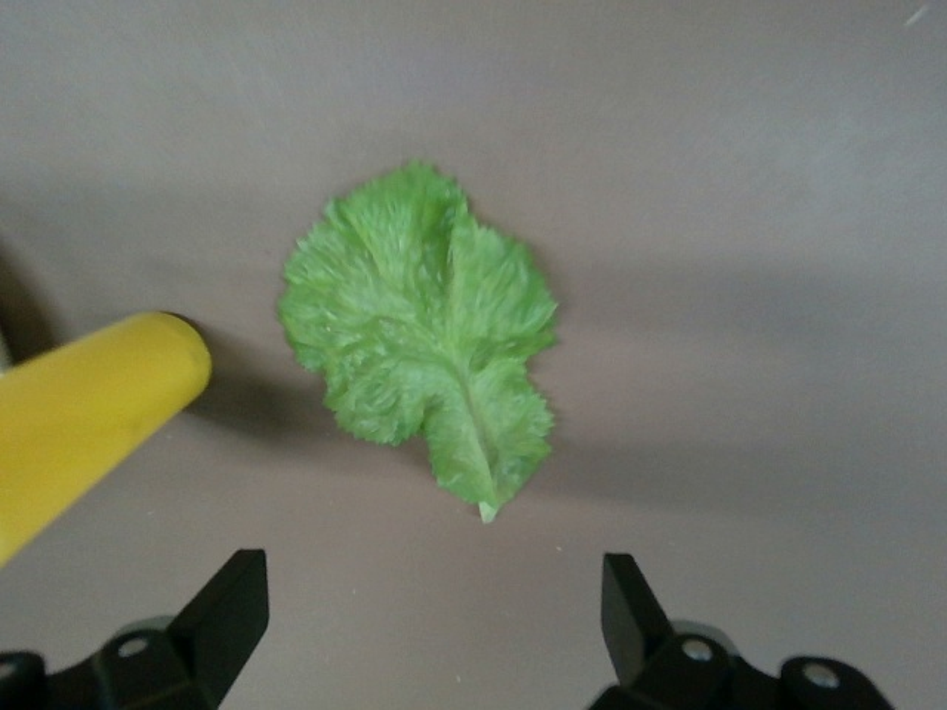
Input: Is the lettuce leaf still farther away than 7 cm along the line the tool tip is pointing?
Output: Yes
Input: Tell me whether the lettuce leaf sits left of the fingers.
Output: Yes
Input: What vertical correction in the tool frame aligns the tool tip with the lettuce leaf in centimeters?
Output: Up: 7.0 cm
